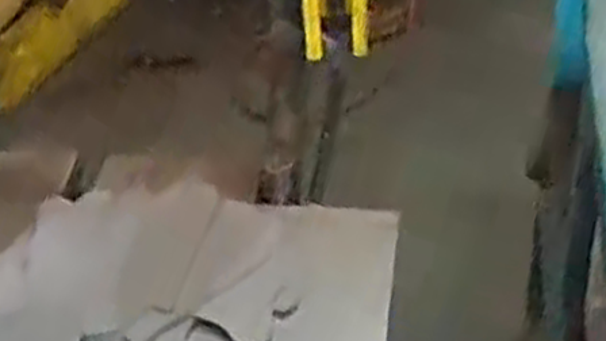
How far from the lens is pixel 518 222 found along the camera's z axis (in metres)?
2.101

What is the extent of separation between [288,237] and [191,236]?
0.221 feet

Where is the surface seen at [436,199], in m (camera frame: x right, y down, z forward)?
(0.264, 0.058, 2.103)

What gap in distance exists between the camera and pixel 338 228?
29.54 inches

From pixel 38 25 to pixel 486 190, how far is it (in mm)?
1032

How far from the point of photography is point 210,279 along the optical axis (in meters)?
0.707

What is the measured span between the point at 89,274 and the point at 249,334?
0.382ft

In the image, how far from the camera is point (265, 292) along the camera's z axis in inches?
27.95

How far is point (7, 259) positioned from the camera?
723 millimetres

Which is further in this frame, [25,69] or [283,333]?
[25,69]

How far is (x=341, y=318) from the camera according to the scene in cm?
71.1

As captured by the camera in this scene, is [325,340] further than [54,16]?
No

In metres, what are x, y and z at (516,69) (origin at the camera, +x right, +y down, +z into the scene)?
(0.343, -0.162, 1.710)

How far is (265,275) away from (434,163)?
1.334m

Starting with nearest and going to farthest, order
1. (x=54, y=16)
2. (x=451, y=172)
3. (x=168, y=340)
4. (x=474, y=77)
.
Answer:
(x=168, y=340) < (x=474, y=77) < (x=451, y=172) < (x=54, y=16)

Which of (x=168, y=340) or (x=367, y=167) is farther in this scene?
(x=367, y=167)

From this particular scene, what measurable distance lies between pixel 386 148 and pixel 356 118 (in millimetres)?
86

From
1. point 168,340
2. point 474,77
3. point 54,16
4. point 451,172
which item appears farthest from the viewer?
point 54,16

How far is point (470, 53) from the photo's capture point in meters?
1.706

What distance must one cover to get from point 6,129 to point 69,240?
179.4cm

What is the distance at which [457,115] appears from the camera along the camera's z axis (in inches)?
73.90

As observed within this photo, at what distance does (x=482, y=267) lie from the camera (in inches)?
87.71

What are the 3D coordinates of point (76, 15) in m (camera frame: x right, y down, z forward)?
(-0.489, -0.334, 2.303)
